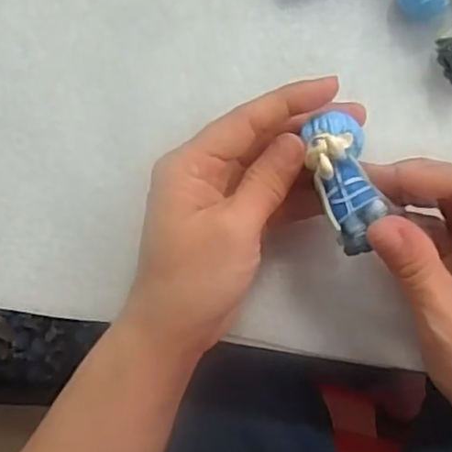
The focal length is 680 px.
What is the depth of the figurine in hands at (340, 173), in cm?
27.9
